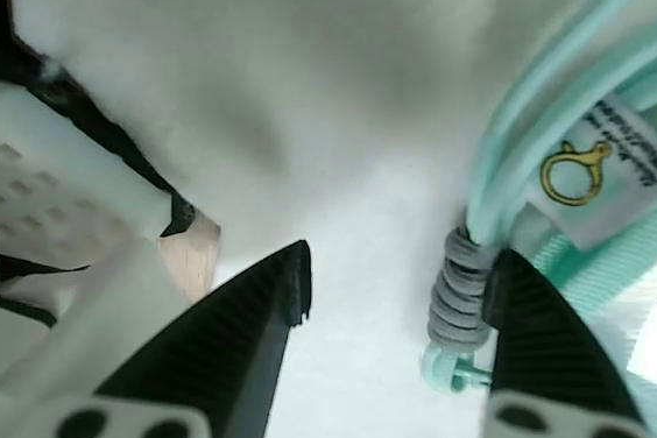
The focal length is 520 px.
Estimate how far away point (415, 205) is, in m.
0.142
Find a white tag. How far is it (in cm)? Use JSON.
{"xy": [608, 169], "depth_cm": 12.3}
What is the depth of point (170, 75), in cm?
13.2
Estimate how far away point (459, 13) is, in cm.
11.8
